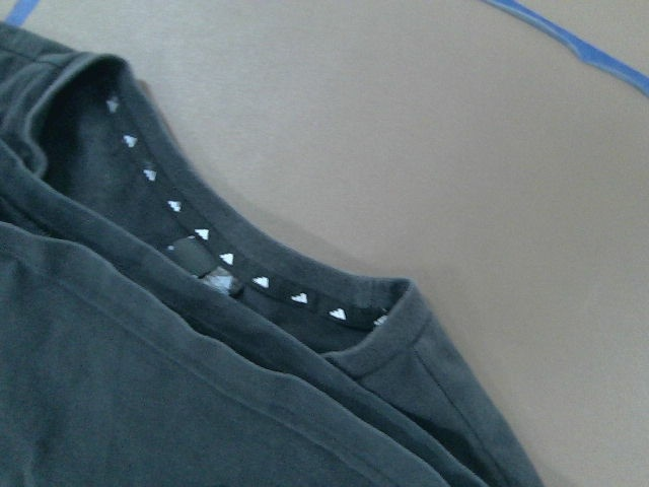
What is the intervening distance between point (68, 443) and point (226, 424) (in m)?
0.075

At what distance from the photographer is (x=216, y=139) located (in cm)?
23.1

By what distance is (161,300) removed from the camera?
0.215 meters

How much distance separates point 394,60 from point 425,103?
2.6 cm

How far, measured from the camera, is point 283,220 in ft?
0.730

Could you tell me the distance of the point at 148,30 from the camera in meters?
0.242

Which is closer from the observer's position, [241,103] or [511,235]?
[511,235]

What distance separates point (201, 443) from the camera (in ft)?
0.685

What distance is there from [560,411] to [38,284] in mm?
244

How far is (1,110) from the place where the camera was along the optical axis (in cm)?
23.8

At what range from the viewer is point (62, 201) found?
8.73 inches

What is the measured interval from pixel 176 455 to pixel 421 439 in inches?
4.25

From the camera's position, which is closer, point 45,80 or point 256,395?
point 256,395

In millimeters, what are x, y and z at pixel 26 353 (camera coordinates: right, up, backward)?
(-141, -52, -220)

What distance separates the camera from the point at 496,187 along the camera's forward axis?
21.4cm

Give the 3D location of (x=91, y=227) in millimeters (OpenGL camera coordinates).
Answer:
(-110, 7, -221)

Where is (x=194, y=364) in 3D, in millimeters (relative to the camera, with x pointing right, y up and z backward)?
(-59, -55, -210)

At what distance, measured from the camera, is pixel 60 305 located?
0.221m

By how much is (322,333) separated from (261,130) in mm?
102

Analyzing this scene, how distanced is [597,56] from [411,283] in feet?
0.451
